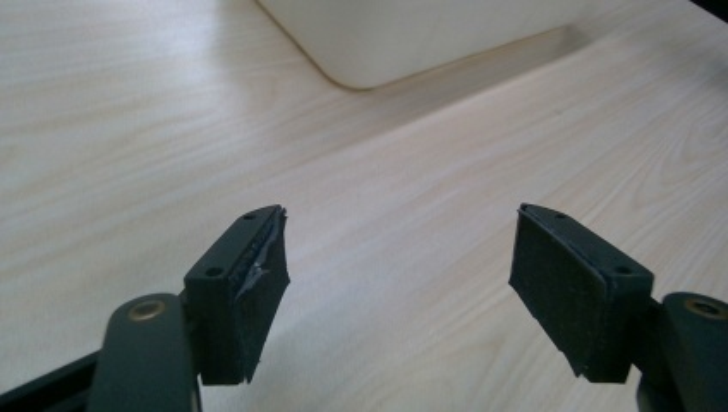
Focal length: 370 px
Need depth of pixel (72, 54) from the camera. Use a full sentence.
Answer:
The estimated depth of pixel (72, 54) from the camera is 20 cm.
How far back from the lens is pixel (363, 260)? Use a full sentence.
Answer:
Pixel (363, 260) has a depth from the camera of 17 cm.
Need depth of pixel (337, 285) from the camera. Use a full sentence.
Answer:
From the lens, pixel (337, 285) is about 16 cm away.
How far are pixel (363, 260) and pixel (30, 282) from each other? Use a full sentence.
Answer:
The segment joining pixel (363, 260) and pixel (30, 282) has a length of 13 cm.
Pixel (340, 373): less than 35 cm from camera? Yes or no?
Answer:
yes
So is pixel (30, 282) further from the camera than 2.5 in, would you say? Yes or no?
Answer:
yes
